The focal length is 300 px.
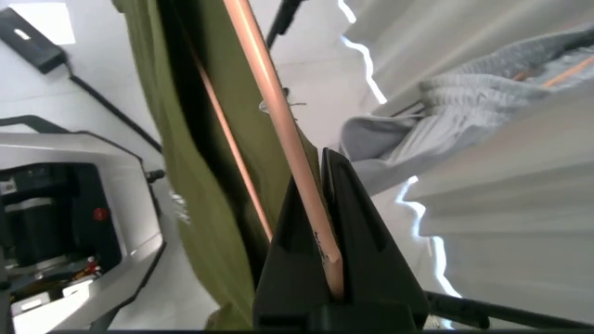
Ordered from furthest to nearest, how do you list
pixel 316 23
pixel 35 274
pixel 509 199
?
pixel 316 23, pixel 509 199, pixel 35 274

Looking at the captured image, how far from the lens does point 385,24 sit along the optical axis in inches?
52.99

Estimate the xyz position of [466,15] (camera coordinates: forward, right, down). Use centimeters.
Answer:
(102.2, 58.6, -51.4)

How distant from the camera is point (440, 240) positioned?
1.37 m

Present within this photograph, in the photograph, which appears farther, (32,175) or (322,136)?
(322,136)

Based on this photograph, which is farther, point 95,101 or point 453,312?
point 95,101

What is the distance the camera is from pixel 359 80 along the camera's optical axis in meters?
1.49

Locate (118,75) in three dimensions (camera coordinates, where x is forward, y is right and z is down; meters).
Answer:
(1.081, -0.637, -0.324)

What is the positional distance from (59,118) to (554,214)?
5.237ft

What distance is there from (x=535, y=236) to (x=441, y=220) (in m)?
0.35

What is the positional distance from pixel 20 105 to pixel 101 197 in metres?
0.48

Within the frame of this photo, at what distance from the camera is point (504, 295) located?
1.16m

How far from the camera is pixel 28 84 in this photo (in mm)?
959

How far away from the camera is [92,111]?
1015 mm

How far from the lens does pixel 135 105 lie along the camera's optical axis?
1079mm

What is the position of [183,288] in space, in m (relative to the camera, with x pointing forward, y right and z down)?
(1.005, -0.375, 0.411)

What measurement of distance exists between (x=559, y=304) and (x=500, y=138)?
1.912 ft

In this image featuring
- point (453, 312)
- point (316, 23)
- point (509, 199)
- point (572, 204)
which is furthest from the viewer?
point (316, 23)

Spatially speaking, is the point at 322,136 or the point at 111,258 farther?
the point at 322,136

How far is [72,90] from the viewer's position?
1.01 metres

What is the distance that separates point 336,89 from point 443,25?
0.50 meters

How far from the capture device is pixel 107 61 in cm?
107.6

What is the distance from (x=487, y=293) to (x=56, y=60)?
182.4 centimetres
